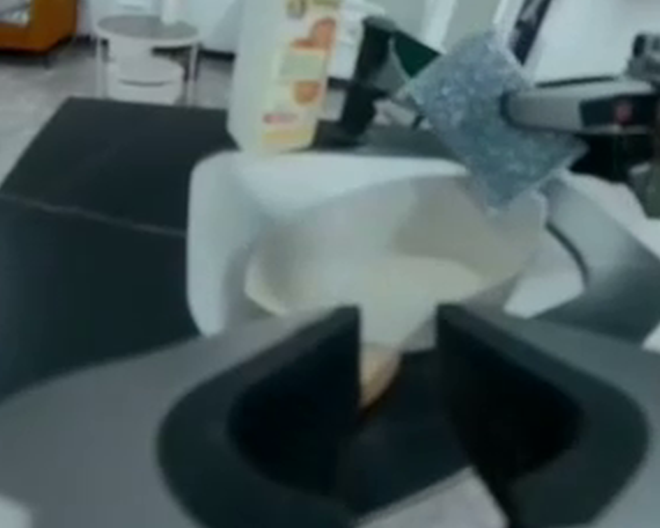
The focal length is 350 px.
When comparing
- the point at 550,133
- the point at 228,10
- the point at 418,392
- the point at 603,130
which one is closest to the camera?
the point at 603,130

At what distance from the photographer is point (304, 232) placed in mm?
462

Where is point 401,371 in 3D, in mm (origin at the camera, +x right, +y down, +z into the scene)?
(49, 79, 259)

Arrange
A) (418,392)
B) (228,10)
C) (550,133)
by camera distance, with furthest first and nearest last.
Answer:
1. (228,10)
2. (418,392)
3. (550,133)

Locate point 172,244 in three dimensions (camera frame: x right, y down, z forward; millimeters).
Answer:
(-130, -11, 291)

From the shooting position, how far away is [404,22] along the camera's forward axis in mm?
2783

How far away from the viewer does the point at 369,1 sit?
253.9cm

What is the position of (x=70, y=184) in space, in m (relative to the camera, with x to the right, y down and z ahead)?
(-0.247, -0.057, 0.300)

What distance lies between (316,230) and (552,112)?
0.33m

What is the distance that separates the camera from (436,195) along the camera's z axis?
0.45 metres

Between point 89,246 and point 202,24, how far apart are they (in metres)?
2.90

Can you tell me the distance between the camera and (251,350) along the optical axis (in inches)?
3.16

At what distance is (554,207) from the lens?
482mm

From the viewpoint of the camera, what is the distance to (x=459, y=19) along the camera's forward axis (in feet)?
9.47

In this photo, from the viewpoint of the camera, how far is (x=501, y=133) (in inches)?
8.66

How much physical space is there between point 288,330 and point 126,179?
1.042 feet

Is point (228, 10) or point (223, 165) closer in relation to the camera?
point (223, 165)

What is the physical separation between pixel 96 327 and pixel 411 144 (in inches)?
19.01

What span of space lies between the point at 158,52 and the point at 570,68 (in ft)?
15.61

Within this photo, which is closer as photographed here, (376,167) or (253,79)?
(253,79)

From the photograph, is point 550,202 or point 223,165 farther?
point 550,202

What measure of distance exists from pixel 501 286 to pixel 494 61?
0.16 m

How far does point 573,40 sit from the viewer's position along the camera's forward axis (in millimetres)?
3100
